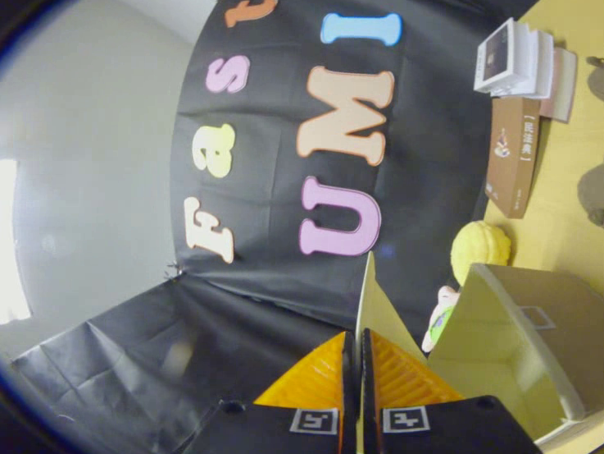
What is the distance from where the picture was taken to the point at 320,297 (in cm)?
114.9

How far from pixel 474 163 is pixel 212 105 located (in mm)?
1130

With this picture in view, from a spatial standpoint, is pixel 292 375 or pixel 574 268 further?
pixel 574 268

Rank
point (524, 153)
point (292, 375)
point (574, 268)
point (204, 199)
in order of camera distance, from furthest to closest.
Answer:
point (204, 199), point (524, 153), point (574, 268), point (292, 375)

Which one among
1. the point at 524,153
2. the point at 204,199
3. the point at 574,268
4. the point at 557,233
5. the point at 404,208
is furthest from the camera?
the point at 204,199

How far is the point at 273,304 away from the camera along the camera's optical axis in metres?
1.19

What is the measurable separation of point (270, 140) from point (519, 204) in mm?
903

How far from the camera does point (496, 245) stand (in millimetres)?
426

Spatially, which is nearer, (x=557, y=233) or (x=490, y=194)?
(x=557, y=233)

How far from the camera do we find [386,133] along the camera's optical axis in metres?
0.84

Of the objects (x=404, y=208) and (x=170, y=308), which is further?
(x=170, y=308)

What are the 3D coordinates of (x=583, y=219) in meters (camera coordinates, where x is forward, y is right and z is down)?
(0.214, 0.379, -0.014)

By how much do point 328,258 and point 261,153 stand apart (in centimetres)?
56.6

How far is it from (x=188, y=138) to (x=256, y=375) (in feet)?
4.00

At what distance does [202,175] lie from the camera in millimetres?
1234

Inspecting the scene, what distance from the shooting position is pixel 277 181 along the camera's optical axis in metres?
1.07

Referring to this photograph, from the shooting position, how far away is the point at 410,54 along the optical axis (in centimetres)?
68.5

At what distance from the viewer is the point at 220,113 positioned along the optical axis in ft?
3.53

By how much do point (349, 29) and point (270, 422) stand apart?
1.14 metres

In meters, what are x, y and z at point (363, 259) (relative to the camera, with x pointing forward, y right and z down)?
(1.042, 0.242, 0.147)

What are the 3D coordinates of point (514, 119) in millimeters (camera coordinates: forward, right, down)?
(371, 407, -257)

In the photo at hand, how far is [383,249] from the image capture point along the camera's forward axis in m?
0.99

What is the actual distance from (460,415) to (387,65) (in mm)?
1012
